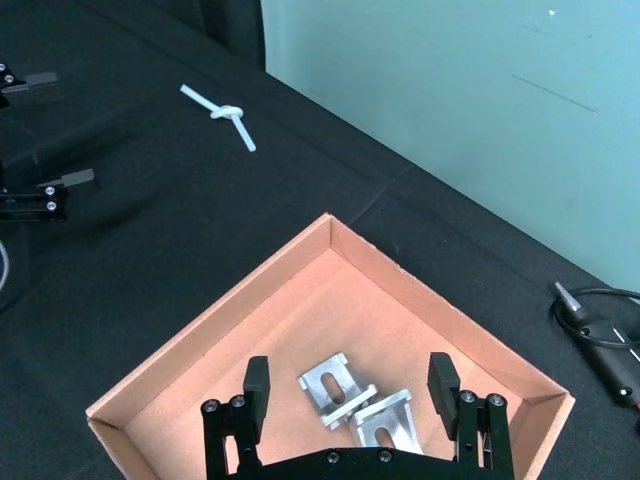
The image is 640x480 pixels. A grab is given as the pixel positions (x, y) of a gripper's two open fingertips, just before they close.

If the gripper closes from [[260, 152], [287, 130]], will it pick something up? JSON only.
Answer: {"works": false, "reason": "misses"}

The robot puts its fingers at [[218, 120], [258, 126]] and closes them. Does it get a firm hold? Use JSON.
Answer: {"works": false, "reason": "finger_hits_object"}

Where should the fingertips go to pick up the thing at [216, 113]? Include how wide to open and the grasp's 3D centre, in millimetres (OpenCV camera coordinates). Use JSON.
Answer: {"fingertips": [[213, 127], [239, 106]], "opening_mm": 42, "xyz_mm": [-96, -130, 411]}

